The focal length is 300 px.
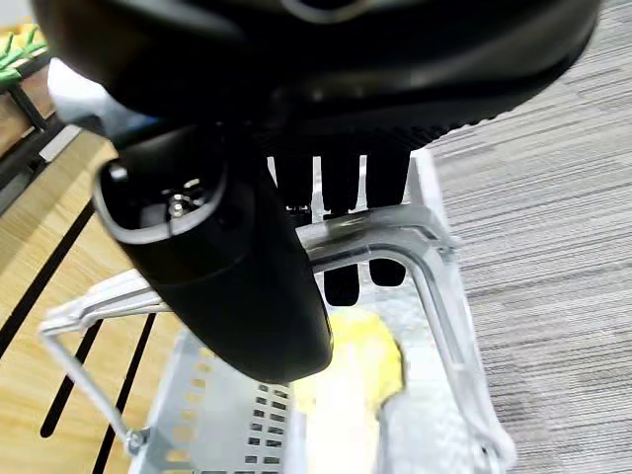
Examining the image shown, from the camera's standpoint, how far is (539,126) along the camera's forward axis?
34.67 inches

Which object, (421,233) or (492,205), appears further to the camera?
(492,205)

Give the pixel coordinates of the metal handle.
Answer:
(394, 237)

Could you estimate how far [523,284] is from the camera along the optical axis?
60.0 centimetres

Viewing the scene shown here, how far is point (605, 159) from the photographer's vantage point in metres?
0.721

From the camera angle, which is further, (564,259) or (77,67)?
(564,259)

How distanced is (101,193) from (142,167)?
0.036 ft

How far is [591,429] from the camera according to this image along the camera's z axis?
1.412ft

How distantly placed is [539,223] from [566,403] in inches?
15.16

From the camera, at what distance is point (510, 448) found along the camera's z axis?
0.125m

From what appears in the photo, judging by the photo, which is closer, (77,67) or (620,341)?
(77,67)

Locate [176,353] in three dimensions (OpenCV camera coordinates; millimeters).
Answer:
(-121, 92, 260)

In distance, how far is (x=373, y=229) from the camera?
95 millimetres

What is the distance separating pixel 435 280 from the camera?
96mm

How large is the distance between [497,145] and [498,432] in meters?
0.984

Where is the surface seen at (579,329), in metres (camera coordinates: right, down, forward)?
(0.458, 0.143, 0.516)

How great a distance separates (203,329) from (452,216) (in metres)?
0.818

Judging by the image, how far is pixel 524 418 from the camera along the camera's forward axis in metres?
0.467
